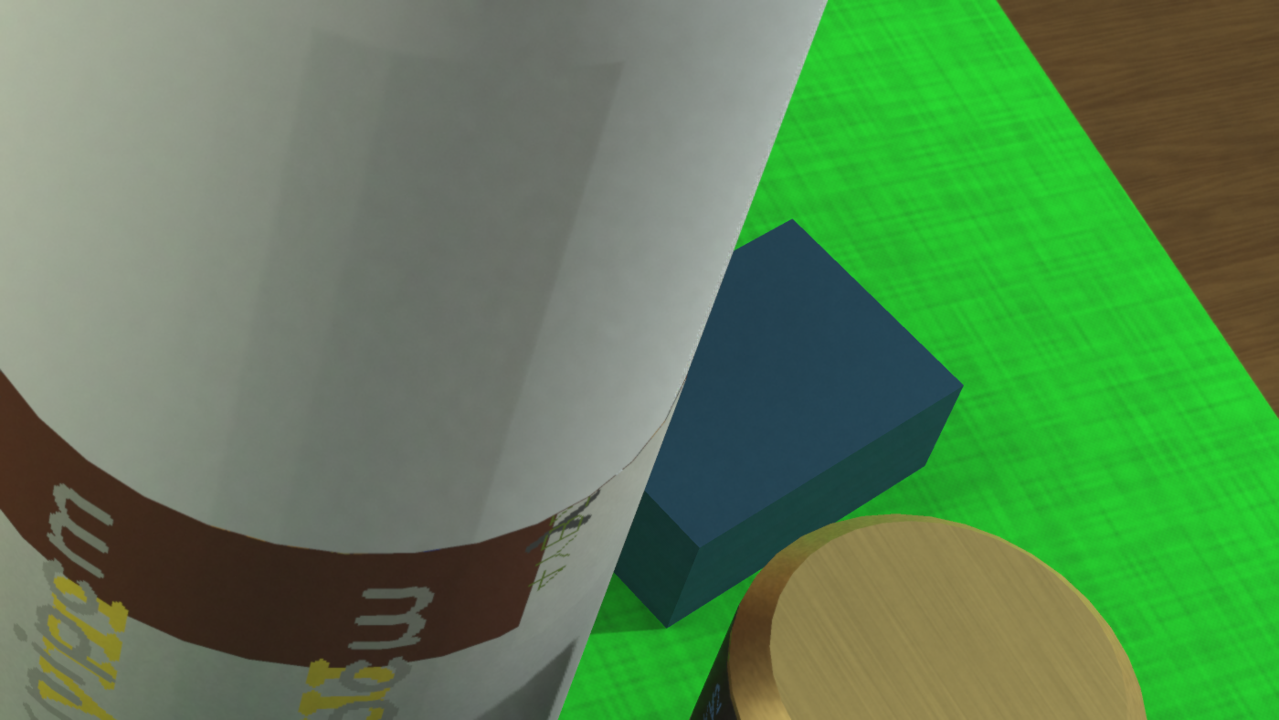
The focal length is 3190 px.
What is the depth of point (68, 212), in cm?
32.7
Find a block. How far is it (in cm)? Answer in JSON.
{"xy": [779, 423], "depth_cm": 55.1}
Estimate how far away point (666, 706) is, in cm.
53.8
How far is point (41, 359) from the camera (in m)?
0.346
